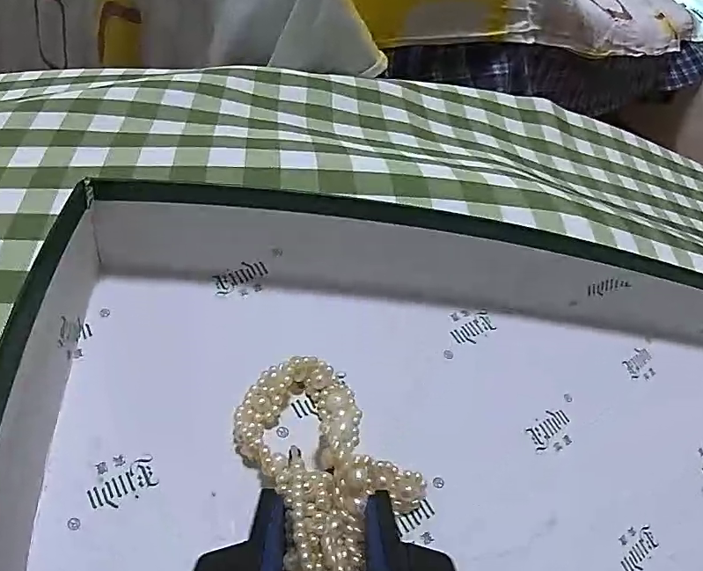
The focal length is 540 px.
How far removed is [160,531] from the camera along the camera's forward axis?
0.371 feet

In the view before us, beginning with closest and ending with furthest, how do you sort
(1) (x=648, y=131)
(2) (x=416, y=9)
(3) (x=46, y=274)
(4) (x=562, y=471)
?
1. (3) (x=46, y=274)
2. (4) (x=562, y=471)
3. (2) (x=416, y=9)
4. (1) (x=648, y=131)

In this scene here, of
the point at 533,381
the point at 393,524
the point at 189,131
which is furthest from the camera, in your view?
the point at 189,131

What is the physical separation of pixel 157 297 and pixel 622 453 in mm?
158

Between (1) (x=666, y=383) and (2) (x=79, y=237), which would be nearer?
(2) (x=79, y=237)

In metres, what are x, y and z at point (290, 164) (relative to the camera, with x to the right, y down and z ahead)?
(-0.024, -0.050, 0.216)

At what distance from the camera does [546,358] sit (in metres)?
0.177

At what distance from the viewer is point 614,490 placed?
147mm

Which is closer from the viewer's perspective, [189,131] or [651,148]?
[189,131]

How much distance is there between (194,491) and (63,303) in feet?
0.205

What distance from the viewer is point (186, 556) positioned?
0.362ft

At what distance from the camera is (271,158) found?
0.217m

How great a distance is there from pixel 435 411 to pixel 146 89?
8.29 inches

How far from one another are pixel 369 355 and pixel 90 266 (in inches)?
3.53

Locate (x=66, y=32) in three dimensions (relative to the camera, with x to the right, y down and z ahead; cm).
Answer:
(-31.1, -30.0, 50.5)

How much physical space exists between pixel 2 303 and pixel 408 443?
13.4cm

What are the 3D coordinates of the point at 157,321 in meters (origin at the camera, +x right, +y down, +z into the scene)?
(-0.057, 0.010, 0.153)

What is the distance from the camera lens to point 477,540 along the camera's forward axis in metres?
0.128

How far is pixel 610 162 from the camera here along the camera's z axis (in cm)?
34.9

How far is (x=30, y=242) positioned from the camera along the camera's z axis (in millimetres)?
168

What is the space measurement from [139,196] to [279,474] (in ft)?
0.288

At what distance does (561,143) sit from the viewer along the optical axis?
0.339m
